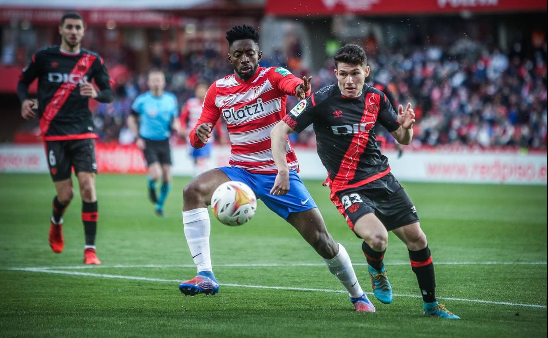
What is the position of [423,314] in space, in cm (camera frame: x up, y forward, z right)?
(-111, 1138, 115)

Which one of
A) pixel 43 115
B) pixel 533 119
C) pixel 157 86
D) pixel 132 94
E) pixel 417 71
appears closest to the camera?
pixel 43 115

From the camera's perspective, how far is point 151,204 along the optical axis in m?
32.2

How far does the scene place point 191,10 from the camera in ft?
231

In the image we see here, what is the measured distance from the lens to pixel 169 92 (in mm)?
61469

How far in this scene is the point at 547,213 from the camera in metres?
28.5

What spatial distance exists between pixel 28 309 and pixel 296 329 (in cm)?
250

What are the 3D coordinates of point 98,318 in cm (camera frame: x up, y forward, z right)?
(-110, 1096, -130)

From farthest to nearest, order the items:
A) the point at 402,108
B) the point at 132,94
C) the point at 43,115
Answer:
the point at 132,94, the point at 43,115, the point at 402,108

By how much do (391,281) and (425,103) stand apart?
35608 millimetres

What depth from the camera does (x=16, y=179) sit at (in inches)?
1842

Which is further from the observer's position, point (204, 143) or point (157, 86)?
point (157, 86)

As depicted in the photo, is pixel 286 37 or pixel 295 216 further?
pixel 286 37

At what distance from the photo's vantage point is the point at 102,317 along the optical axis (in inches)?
434

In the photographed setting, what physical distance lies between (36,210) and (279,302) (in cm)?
1762

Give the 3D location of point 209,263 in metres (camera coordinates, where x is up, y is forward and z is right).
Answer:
(-0.76, 11.97, -0.52)

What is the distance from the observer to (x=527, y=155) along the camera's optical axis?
40906mm

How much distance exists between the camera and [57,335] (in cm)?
979

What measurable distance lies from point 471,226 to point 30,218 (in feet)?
26.1

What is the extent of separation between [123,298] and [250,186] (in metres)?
1.49

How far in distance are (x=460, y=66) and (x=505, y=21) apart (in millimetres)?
8134

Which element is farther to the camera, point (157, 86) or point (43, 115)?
point (157, 86)

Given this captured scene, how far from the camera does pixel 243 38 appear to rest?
12.2 meters
